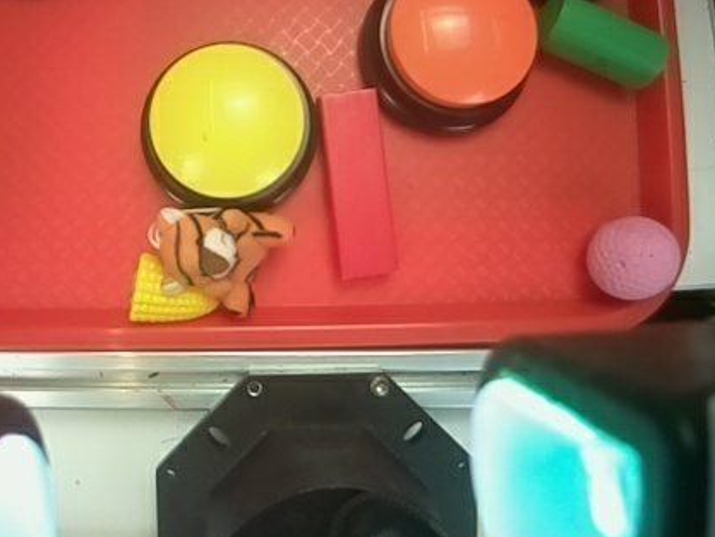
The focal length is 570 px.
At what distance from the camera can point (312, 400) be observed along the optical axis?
269 millimetres

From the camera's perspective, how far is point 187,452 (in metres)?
0.26

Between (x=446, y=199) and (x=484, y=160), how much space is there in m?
0.03

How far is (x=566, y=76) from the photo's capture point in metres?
0.31

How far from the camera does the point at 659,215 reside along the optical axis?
12.37 inches

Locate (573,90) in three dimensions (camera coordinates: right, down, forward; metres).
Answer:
(0.116, -0.095, 0.312)

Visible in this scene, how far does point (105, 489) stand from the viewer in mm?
266

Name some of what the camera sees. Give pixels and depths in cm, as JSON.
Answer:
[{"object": "red tray", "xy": [55, 235], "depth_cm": 26.2}, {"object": "corn toy", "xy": [160, 295], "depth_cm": 25.3}, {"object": "yellow button", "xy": [227, 120], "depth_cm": 24.5}, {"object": "tiger toy", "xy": [220, 253], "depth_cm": 24.6}, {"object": "orange button", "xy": [458, 31], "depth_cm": 26.5}]

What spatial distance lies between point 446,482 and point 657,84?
9.19 inches

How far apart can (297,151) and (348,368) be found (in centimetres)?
10.6

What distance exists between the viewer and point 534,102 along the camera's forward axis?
0.31 metres

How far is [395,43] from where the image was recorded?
0.861 feet

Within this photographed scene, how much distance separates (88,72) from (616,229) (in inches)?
10.87

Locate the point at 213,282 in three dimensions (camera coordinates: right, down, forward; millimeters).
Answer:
(-64, 7, 251)

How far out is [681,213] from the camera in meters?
0.31
